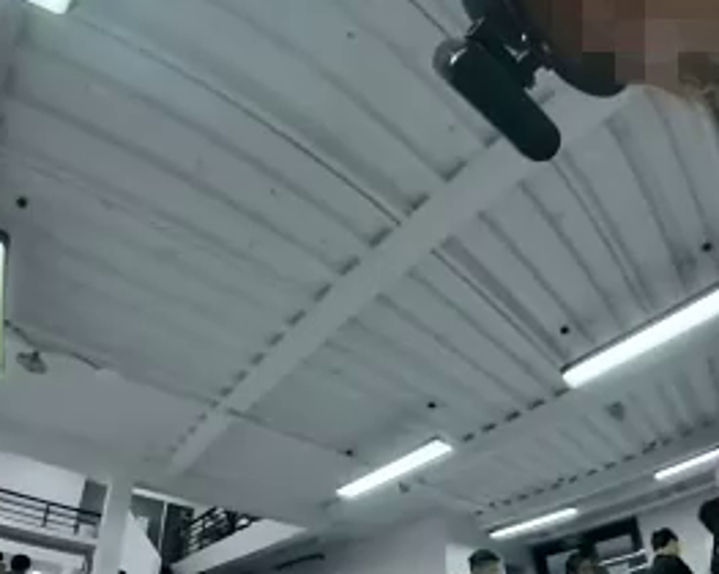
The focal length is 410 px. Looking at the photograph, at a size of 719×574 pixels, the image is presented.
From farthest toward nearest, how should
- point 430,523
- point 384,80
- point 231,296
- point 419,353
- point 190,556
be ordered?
point 190,556
point 430,523
point 419,353
point 231,296
point 384,80

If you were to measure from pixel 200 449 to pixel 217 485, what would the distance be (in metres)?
0.964

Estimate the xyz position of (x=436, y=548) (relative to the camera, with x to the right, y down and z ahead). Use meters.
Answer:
(0.972, 3.104, 4.260)

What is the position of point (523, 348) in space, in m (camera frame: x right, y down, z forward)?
(1.137, 0.378, 2.772)

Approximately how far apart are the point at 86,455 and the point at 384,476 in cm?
283.6

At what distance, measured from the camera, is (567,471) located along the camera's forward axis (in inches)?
161.76

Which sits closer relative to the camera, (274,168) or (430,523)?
(274,168)

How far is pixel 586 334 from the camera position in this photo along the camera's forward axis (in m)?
2.689

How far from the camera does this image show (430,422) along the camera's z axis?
10.956 ft

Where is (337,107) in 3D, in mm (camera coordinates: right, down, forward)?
(-88, -748, 1793)

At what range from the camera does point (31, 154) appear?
5.660 feet

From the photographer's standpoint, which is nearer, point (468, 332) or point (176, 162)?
point (176, 162)

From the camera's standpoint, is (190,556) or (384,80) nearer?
(384,80)

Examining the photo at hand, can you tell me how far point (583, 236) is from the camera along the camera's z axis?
219.8cm

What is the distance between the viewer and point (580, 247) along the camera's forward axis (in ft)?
7.376

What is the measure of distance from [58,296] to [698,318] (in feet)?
12.209

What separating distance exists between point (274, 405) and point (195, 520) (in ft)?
16.227

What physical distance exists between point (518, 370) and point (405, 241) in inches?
58.38

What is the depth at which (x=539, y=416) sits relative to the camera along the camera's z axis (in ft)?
10.493

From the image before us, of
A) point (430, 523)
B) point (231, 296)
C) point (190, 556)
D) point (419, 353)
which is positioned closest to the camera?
point (231, 296)

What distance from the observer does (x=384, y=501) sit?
4.303 m

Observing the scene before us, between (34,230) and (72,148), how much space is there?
1.827 ft

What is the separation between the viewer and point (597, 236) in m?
2.198
